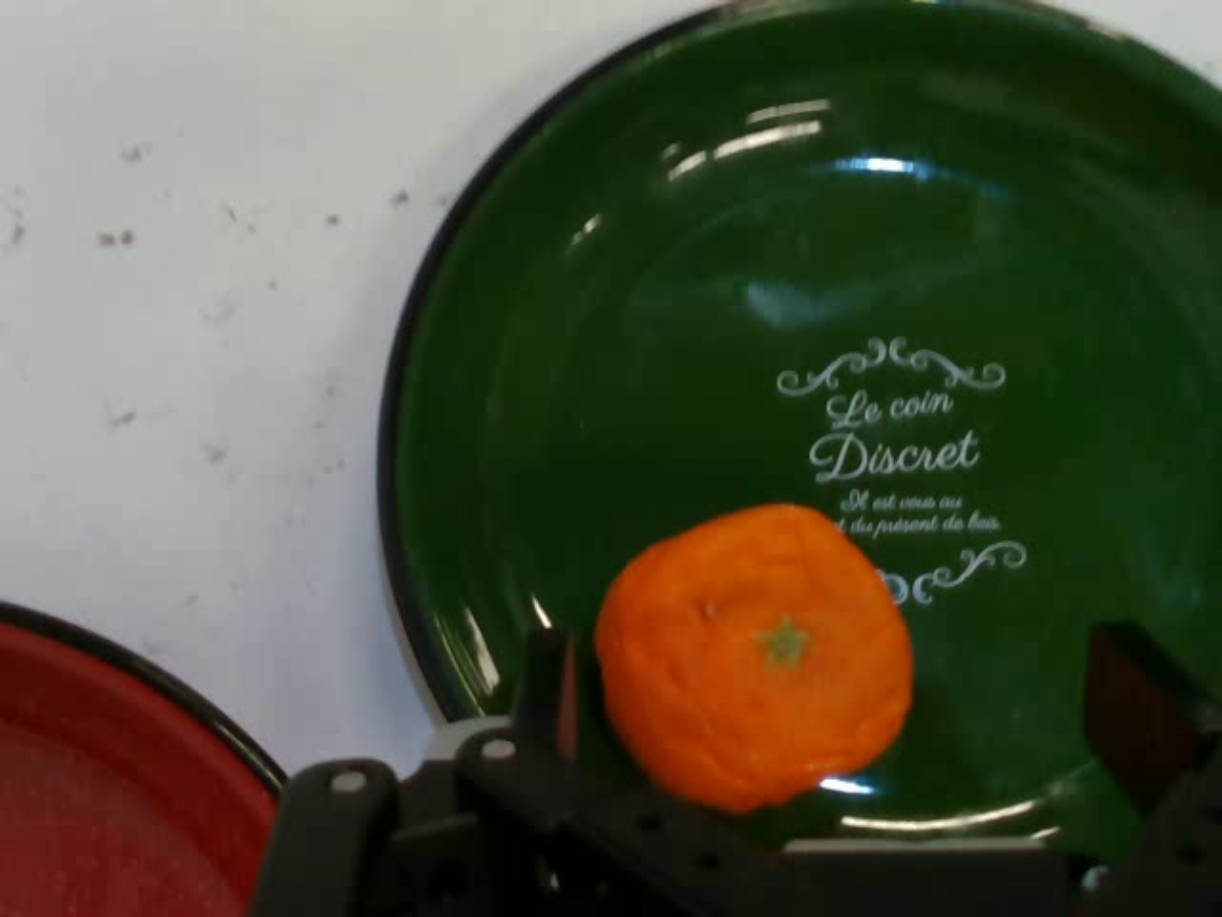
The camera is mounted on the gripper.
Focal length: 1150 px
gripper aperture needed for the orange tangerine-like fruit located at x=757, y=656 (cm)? About 6.0 centimetres
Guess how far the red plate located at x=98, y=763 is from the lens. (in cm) About 24.2 centimetres
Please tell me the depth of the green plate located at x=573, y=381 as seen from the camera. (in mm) About 277 millimetres
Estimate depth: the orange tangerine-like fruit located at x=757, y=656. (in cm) About 21.4 centimetres
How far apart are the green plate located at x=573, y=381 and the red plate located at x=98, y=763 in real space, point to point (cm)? About 13.2 centimetres
